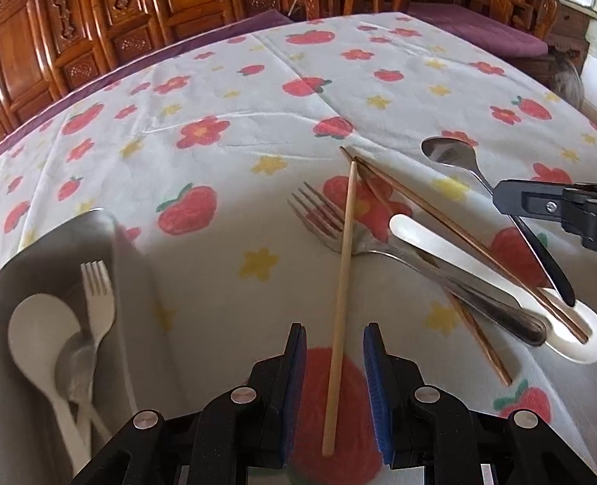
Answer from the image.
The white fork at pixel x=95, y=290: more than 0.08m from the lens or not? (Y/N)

Y

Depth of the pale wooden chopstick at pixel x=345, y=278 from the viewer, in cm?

18.2cm

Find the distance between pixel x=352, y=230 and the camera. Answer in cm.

20.1cm

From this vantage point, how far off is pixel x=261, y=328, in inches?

6.8in

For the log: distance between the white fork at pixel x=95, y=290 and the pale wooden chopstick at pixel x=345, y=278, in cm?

16.1cm

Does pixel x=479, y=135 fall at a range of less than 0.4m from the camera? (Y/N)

Y

